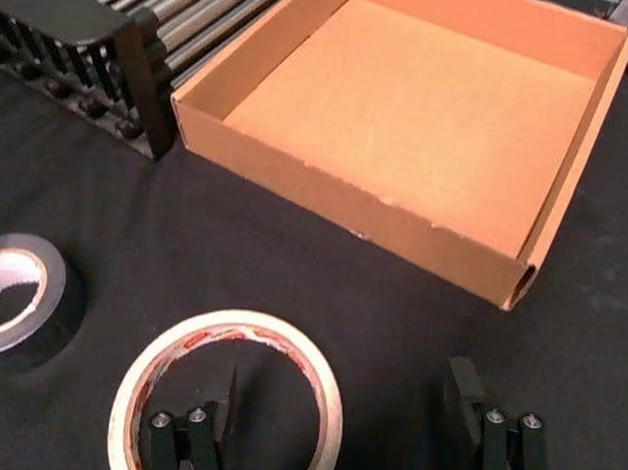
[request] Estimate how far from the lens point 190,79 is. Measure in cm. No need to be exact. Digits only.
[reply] 28
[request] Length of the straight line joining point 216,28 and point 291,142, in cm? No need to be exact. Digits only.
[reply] 8
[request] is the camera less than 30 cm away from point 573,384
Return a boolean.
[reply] true
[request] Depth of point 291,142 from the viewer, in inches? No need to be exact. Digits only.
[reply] 12
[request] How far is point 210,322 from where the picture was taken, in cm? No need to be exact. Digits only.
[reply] 23
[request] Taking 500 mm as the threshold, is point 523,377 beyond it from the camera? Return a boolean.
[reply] false
